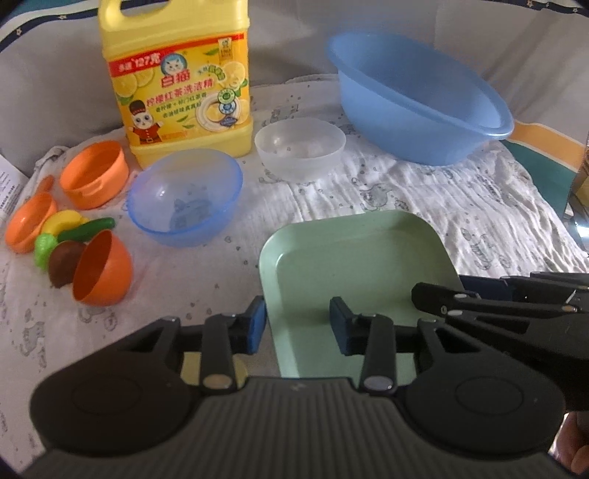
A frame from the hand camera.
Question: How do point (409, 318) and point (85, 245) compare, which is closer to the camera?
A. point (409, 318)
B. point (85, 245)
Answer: A

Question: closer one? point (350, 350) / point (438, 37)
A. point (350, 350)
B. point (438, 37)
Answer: A

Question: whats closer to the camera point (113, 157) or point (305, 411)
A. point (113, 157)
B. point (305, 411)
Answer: B

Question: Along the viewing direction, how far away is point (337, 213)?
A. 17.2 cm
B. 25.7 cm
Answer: B

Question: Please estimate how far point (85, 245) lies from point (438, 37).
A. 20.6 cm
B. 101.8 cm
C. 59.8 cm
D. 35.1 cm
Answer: C

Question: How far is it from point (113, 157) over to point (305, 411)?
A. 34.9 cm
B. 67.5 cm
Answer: A

